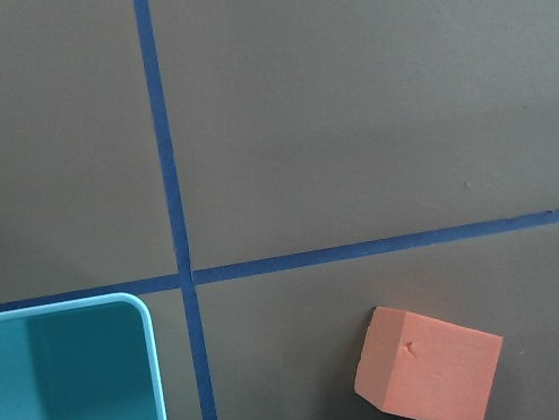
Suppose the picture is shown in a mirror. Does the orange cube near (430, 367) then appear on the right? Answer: no
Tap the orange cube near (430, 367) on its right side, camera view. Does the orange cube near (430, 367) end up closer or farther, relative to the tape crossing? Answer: closer
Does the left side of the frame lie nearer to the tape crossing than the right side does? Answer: yes
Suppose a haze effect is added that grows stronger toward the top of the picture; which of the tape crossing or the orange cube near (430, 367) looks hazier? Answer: the tape crossing
